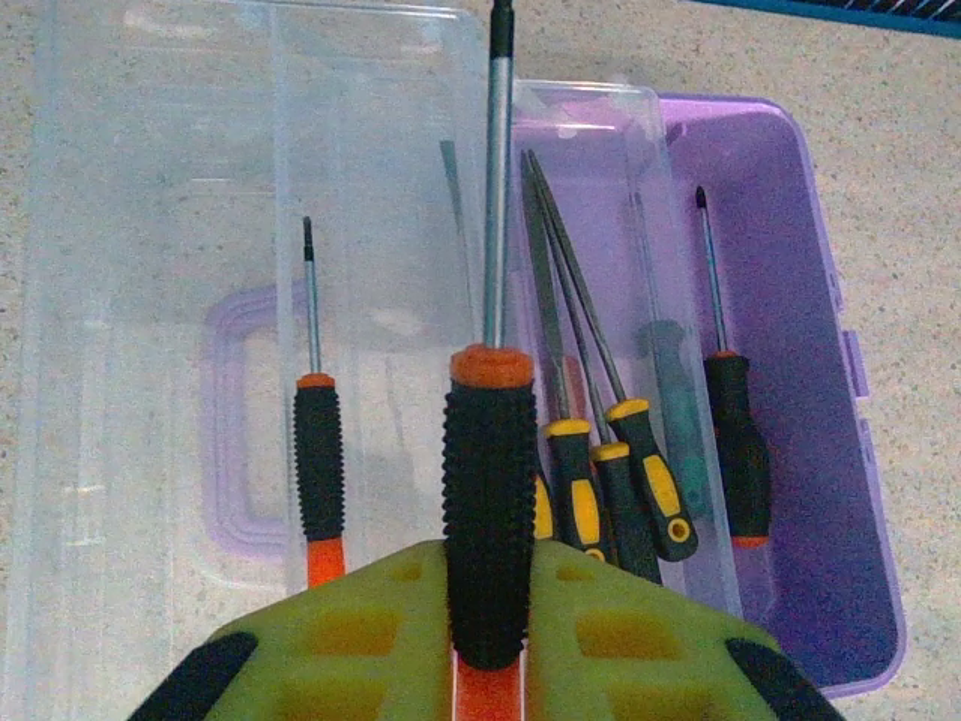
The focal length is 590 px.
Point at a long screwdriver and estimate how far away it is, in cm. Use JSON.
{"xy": [319, 443], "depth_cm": 15.9}
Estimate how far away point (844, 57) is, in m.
0.396
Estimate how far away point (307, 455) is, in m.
0.159
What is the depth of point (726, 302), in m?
0.334
